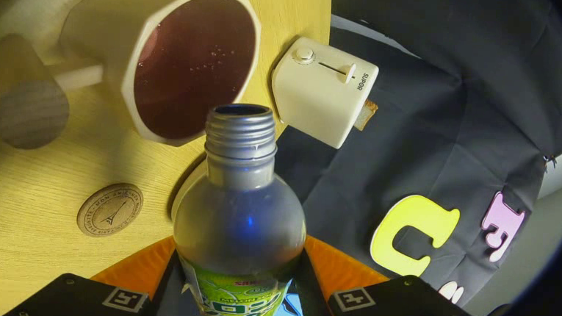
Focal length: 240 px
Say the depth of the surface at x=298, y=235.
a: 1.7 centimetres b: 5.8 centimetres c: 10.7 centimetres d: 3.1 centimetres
c
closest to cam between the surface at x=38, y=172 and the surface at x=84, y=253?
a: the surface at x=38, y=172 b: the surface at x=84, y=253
a
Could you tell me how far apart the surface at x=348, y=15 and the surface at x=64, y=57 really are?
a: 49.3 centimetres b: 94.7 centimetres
b
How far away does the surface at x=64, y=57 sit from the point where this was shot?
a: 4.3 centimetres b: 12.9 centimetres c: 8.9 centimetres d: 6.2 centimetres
c
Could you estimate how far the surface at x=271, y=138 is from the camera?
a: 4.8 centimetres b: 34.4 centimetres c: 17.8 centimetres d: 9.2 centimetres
d
